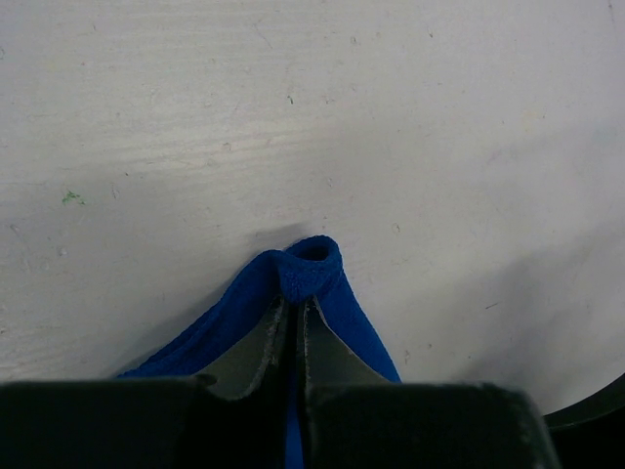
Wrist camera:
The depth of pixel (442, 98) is 18.7cm.
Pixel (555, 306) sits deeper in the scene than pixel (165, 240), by 10.5cm.
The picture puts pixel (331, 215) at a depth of 16.5cm.
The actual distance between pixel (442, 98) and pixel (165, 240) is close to 14.5cm.
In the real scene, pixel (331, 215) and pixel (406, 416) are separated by 13.6cm, point to point.
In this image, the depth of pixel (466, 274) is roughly 20.4cm.
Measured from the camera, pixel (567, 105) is 22.9cm away.
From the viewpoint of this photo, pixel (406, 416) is 3.2cm away.
